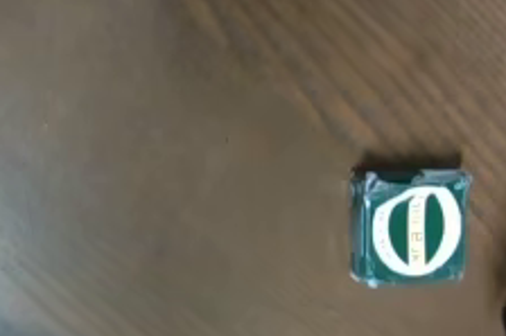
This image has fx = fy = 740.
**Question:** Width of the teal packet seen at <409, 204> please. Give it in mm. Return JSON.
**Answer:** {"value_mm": 64}

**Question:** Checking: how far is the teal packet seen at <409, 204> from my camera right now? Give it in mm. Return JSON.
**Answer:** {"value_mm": 412}

